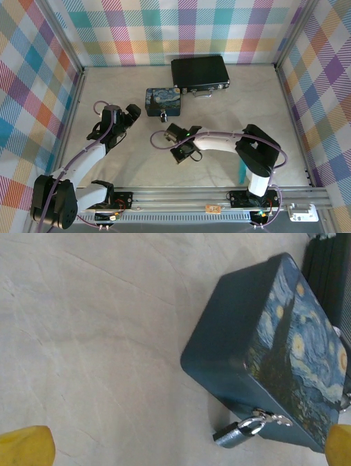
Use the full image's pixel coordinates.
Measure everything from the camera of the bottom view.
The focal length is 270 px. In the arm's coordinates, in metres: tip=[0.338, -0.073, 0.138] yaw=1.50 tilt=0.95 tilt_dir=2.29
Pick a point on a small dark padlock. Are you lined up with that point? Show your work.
Small dark padlock: at (235, 432)
Where the gripper would land if lowered vertically: (61, 414)
Error right in the picture ≈ 0.147 m
Error up in the picture ≈ -0.028 m
Picture right, in the arm's axes = (cos(yaw), sin(yaw)) = (cos(1.50), sin(1.50)) = (0.071, 0.997)
Picture up, in the arm's axes = (-sin(yaw), cos(yaw)) = (-0.997, 0.071)
Move = error right × picture right + error up × picture up = 0.147 × (0.071, 0.997) + (-0.028) × (-0.997, 0.071) = (0.038, 0.145) m
Goal = tip + move = (0.338, -0.073) + (0.038, 0.145) = (0.376, 0.072) m
Distance to move = √(0.038² + 0.145²) = 0.150 m
Lined up (within 0.02 m)? 0.150 ≥ 0.02, so no
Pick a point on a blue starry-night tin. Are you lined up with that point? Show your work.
Blue starry-night tin: at (274, 351)
Where the gripper would land if lowered vertically: (61, 414)
Error right in the picture ≈ 0.131 m
Error up in the picture ≈ 0.043 m
Picture right, in the arm's axes = (cos(yaw), sin(yaw)) = (cos(1.50), sin(1.50)) = (0.071, 0.997)
Picture up, in the arm's axes = (-sin(yaw), cos(yaw)) = (-0.997, 0.071)
Move = error right × picture right + error up × picture up = 0.131 × (0.071, 0.997) + 0.043 × (-0.997, 0.071) = (-0.034, 0.134) m
Goal = tip + move = (0.338, -0.073) + (-0.034, 0.134) = (0.304, 0.061) m
Distance to move = √((-0.034)² + 0.134²) = 0.138 m
Lined up (within 0.02 m)? 0.138 ≥ 0.02, so no
